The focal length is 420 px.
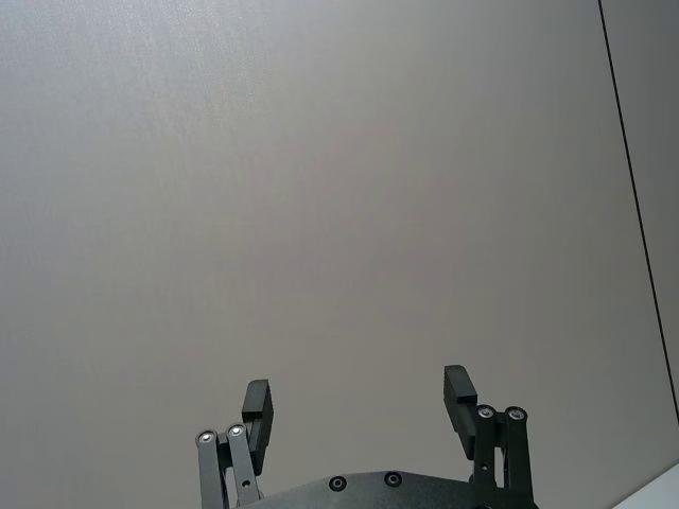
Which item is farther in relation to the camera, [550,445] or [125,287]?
[550,445]

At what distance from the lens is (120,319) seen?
306 mm

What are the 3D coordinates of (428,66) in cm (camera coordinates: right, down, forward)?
(8.5, -17.8, 40.7)

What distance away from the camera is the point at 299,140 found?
0.359m

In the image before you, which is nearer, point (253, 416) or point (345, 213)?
point (253, 416)

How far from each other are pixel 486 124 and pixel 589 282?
219mm

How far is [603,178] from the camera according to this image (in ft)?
1.596

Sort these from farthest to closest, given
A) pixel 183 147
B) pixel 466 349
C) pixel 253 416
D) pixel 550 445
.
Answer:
pixel 550 445 > pixel 466 349 > pixel 183 147 > pixel 253 416

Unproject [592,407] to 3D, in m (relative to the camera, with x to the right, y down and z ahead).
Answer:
(0.288, 0.183, 0.473)

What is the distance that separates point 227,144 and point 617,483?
57.0 centimetres

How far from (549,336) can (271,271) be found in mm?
312

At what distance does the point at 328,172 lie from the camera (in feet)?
1.202

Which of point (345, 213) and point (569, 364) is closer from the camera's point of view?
point (345, 213)

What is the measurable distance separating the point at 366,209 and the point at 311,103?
0.342 feet

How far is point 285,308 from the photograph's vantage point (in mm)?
350

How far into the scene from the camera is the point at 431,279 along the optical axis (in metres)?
0.399

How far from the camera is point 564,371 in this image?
0.459m

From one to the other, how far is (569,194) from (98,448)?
50.6 centimetres

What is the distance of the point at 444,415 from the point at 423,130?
0.275 meters

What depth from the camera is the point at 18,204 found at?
0.287 meters

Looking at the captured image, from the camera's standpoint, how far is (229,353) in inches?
13.12

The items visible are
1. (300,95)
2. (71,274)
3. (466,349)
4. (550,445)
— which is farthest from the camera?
(550,445)

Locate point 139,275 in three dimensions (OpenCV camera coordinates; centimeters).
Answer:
(-15.1, 2.0, 31.2)
